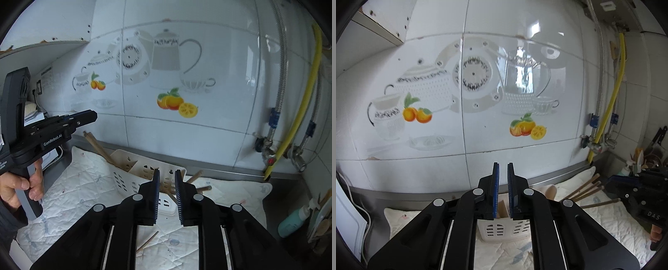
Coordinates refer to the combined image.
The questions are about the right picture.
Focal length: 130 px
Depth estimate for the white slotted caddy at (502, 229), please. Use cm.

22.1 cm

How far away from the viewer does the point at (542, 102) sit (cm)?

28.1 cm

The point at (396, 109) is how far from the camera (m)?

0.184 m

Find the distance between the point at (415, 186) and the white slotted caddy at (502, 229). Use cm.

23.4 cm

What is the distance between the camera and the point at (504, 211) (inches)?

9.5 in

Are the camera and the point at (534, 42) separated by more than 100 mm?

Yes

